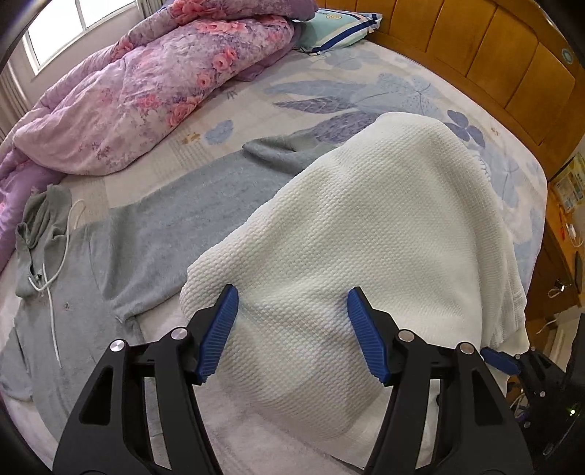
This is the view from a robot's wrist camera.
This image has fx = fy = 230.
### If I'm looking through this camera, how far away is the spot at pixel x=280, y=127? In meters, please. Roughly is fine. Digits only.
0.37

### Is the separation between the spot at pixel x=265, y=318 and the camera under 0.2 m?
Yes

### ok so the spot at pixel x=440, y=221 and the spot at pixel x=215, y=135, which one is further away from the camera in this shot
spot at pixel x=215, y=135

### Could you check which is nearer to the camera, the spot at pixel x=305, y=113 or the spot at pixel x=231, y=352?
spot at pixel x=231, y=352

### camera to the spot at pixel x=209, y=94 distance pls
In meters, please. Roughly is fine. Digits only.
0.41

